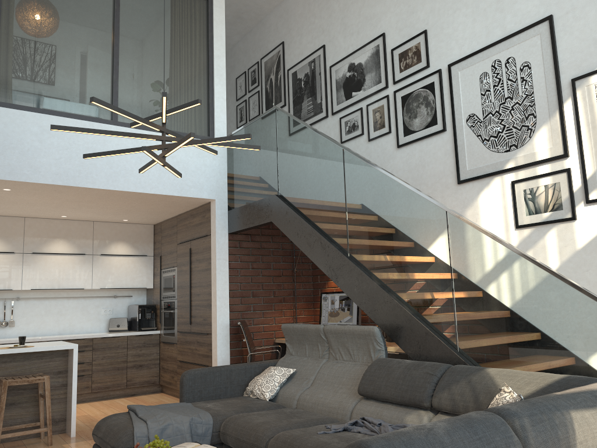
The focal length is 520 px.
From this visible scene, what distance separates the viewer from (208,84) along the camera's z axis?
6.27m

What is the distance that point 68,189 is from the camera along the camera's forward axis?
532 centimetres

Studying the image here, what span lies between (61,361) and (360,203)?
3.32m

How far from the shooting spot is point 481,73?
471cm

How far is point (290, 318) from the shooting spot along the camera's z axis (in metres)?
6.42

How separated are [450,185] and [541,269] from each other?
6.88 feet

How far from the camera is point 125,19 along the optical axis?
228 inches

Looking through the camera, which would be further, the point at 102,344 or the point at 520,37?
the point at 102,344

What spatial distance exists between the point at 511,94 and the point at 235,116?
520cm

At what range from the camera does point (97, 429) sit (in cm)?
364

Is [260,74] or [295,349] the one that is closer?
[295,349]

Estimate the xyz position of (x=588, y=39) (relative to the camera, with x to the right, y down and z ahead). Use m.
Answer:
(2.22, -1.41, 3.96)

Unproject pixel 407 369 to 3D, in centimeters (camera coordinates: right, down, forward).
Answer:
(70, 94, 333)

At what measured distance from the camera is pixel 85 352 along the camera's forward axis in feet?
22.0

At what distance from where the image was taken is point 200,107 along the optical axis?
6167 millimetres

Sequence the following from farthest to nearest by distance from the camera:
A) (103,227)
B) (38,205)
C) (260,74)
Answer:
(260,74) → (103,227) → (38,205)

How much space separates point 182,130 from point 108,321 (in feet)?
10.6

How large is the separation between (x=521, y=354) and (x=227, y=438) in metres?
1.95

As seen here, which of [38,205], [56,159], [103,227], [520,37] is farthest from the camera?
[103,227]

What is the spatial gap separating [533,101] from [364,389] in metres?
2.73

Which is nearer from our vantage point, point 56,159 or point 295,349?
point 295,349

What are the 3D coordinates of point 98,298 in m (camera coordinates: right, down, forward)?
(-2.87, 1.07, 7.44)

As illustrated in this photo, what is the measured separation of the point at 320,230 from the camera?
4690 millimetres
